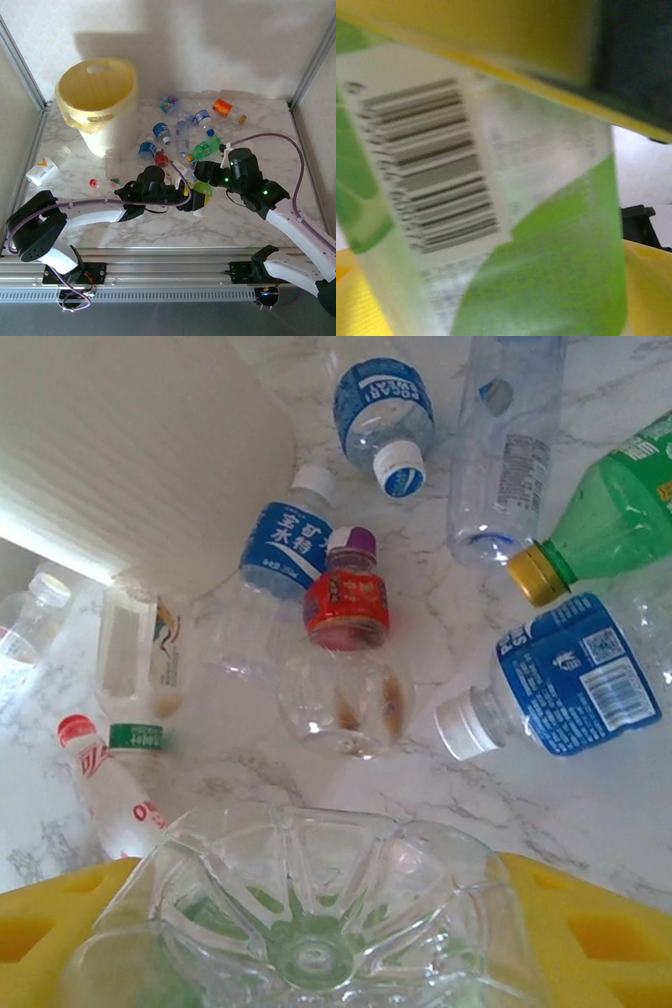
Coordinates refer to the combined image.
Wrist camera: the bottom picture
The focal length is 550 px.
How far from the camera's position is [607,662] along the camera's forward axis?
8.78 inches

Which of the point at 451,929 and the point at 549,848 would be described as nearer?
the point at 451,929

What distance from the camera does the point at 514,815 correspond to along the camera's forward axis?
0.281 meters

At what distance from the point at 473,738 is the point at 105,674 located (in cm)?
30.2

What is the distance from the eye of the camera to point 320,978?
8.3 cm

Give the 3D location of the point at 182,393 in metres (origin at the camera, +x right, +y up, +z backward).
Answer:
(-0.102, 0.184, -0.359)

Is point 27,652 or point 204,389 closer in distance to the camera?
point 204,389

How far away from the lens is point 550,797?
276mm

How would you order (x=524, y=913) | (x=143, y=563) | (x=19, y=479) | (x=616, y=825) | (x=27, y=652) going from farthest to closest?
(x=27, y=652) → (x=143, y=563) → (x=19, y=479) → (x=616, y=825) → (x=524, y=913)

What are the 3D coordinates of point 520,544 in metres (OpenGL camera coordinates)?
(0.097, 0.067, -0.297)

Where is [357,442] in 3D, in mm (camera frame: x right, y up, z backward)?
(14, 152, -367)

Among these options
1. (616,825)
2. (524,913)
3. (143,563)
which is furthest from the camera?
(143,563)

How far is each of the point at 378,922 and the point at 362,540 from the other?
295 mm

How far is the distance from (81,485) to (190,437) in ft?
0.263

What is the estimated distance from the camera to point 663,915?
0.073 m

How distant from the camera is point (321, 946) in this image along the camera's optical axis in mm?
82

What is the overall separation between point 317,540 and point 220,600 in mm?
135

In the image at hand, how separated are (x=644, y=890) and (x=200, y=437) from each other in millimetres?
372

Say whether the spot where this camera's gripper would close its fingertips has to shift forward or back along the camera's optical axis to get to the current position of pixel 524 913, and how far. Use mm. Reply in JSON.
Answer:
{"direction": "back", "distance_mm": 19}

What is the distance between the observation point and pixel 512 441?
298 millimetres

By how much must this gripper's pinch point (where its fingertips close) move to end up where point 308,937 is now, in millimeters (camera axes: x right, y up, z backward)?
(1, -3, 11)

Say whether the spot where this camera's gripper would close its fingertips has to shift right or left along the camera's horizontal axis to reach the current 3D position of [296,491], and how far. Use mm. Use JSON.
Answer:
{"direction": "left", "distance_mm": 23}

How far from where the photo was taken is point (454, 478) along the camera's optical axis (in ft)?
1.037

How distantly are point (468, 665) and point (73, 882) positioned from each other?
27.2cm

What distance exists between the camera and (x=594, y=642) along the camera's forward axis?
22.6 centimetres

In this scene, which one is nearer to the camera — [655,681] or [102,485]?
[655,681]

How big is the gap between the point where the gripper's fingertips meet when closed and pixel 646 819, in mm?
216
